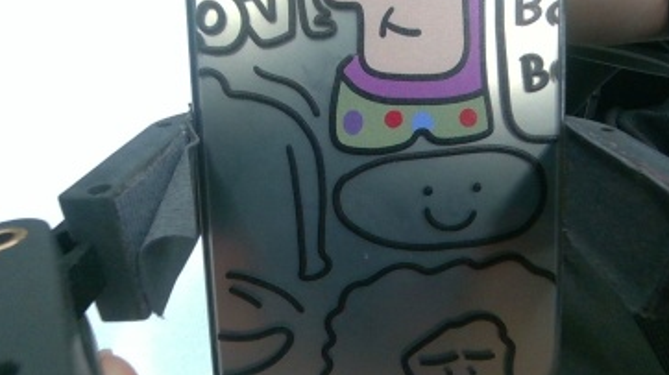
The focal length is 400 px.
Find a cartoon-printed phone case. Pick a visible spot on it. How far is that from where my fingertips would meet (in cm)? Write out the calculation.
Where the fingertips would meet: pixel (378, 143), depth ≈ 10.8 cm
Cartoon-printed phone case: pixel (377, 95), depth ≈ 7.8 cm
Forward = object depth − fingertip depth = 7.8 − 10.8 = -3.0 cm
Right of the fingertips ≈ -0.1 cm
Down from the fingertips ≈ -0.8 cm
Distance = √(forward² + right² + down²) = √((-3.0)² + (-0.1)² + (-0.8)²) = 3.1 cm
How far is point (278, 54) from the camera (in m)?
0.073
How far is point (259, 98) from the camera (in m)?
0.074
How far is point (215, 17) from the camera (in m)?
0.074
